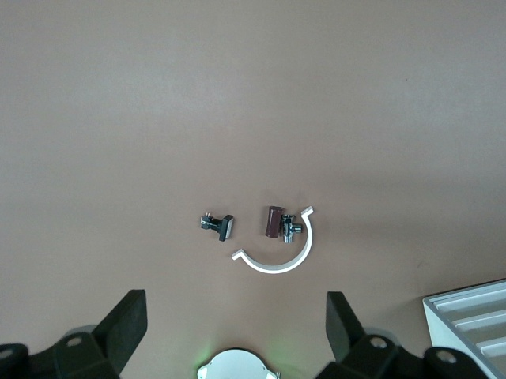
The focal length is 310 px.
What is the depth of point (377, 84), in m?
0.584
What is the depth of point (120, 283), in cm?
70.0
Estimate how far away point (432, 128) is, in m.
0.597
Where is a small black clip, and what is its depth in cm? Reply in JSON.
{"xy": [217, 225], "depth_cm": 63.9}
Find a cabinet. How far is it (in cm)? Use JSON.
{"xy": [474, 316], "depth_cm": 59.3}
